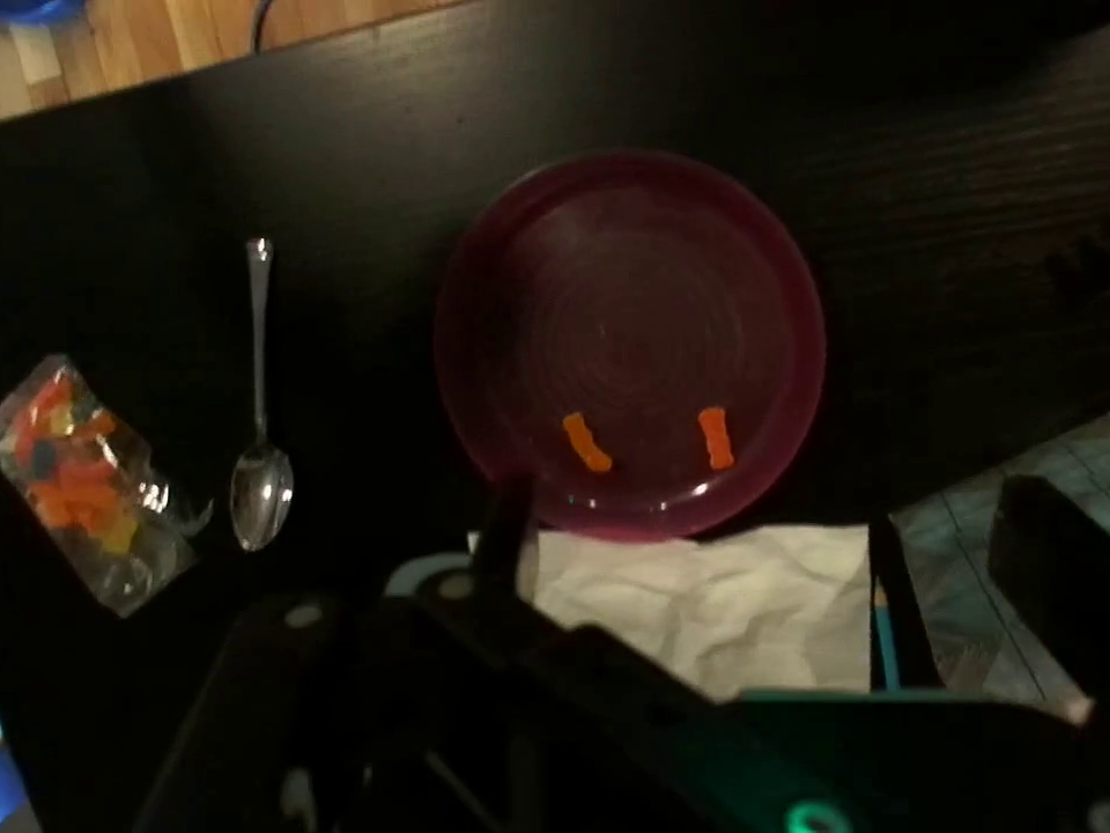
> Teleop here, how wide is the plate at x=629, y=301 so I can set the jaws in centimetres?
18.9 cm wide.
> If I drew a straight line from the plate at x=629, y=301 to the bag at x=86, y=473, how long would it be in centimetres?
It's about 32.7 cm.
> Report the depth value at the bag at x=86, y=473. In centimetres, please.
The camera is 48.3 cm from the bag at x=86, y=473.
